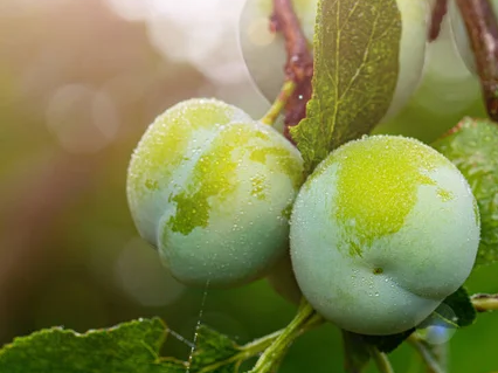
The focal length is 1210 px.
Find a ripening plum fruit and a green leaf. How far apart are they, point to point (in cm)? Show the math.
Ripening plum fruit: pixel (384, 234), depth ≈ 23.3 cm
Green leaf: pixel (351, 49), depth ≈ 24.9 cm
Offset across the image ≈ 3.7 cm
Depth offset = 24.9 - 23.3 = 1.6 cm
Total distance = √(offset across the image² + depth offset²) = √(3.7² + 1.6²) = 4.0 cm
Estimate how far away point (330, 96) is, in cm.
24.7
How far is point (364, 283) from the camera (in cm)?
23.6
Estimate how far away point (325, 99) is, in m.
0.25
